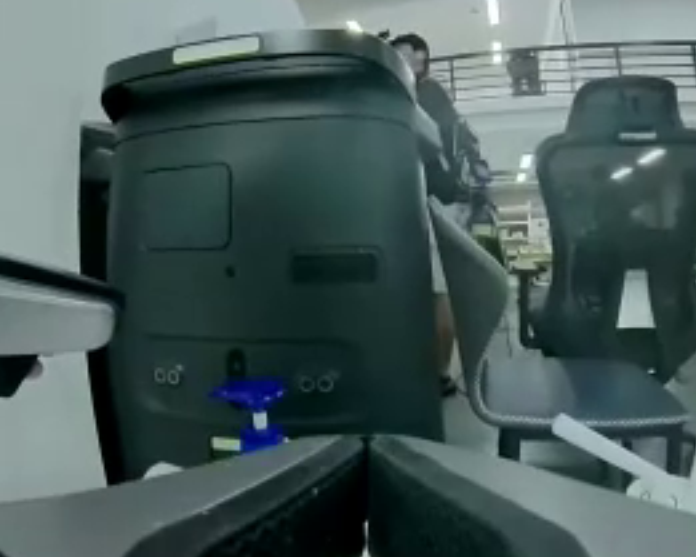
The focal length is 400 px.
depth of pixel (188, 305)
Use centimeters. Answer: 57.8
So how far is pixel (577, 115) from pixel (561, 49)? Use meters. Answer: 5.319
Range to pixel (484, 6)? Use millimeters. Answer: 5018
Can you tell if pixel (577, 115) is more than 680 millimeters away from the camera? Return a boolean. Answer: true
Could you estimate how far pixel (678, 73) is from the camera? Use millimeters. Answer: 4074
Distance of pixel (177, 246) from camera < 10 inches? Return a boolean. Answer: false
